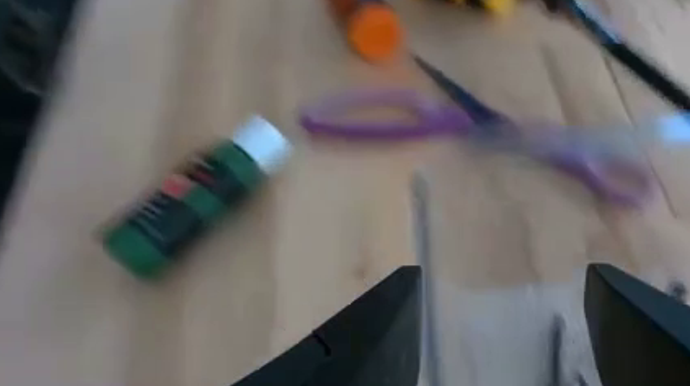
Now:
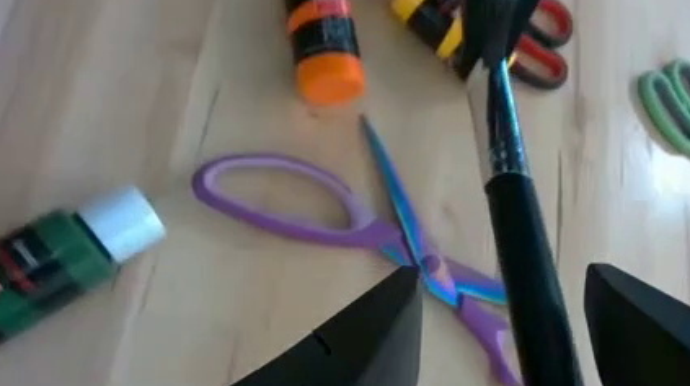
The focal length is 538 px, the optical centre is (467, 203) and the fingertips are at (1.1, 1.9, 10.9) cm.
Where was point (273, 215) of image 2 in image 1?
[365, 128]
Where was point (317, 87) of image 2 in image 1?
[364, 34]
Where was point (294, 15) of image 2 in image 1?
[334, 0]
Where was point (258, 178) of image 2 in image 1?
[346, 109]
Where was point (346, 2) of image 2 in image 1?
out of view
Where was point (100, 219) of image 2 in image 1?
[245, 140]
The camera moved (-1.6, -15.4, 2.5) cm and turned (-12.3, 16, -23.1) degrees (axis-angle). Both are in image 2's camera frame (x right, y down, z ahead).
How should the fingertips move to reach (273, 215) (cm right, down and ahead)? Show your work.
Same point in image 1: (365, 128)
Lens distortion: small
Without the rotation = (365, 128) rotated by (12.3, -16, 23.1) degrees = (258, -80)
Shift in y = -80 - 215 = -295 px
Pixels from centre = -80 - 203 = -283 px
Depth = (focal length × move down - pixels from centre × move ahead) / shift = (538 × (-15.4) - (-283) × 2.5) / (-295) = (-8285.2 - (-707.5)) / (-295) = -7577.7 / (-295) = 25.7 cm
Right of the camera = (x - centre x) × depth / focal length = (273 - 467) × 25.7 / 538 = -9.3 cm
Down from the camera = (y - centre y) × depth / focal length = (215 - 203) × 25.7 / 538 = 0.6 cm
Offset = (right, down, depth) - fingertips = (-9.3, 0.6, 25.7) - (1.1, 1.9, 10.9) = (-10.4, -1.3, 14.8) cm
Between the fingers? no
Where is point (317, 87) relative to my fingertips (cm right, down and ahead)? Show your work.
Same point in image 1: (364, 34)
Lens distortion: small
Without the rotation = (364, 34) rotated by (12.3, -16, 23.1) degrees = (297, -191)
Shift in y = -191 - 87 = -278 px
Pixels from centre = -191 - 203 = -394 px
Depth = (focal length × move down - pixels from centre × move ahead) / shift = (538 × (-15.4) - (-394) × 2.5) / (-278) = (-8285.2 - (-985)) / (-278) = -7300.2 / (-278) = 26.3 cm
Right of the camera = (x - centre x) × depth / focal length = (317 - 467) × 26.3 / 538 = -7.3 cm
Down from the camera = (y - centre y) × depth / focal length = (87 - 203) × 26.3 / 538 = -5.7 cm
Offset = (right, down, depth) - fingertips = (-7.3, -5.7, 26.3) - (1.1, 1.9, 10.9) = (-8.4, -7.6, 15.4) cm
Between the fingers? no
